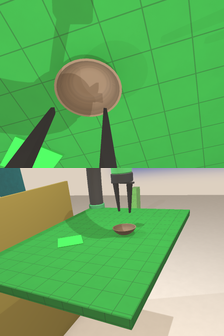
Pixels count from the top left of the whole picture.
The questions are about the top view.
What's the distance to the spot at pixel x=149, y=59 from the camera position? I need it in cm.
Roughly 23 cm from the viewpoint.
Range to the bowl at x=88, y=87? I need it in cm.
25 cm.
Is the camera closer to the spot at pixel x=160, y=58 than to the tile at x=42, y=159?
yes
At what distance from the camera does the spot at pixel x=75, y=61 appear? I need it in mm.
The spot at pixel x=75, y=61 sits about 206 mm away.
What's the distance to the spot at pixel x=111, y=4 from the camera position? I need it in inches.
About 8 in from the camera.
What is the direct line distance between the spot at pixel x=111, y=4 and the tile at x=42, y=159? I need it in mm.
About 294 mm.
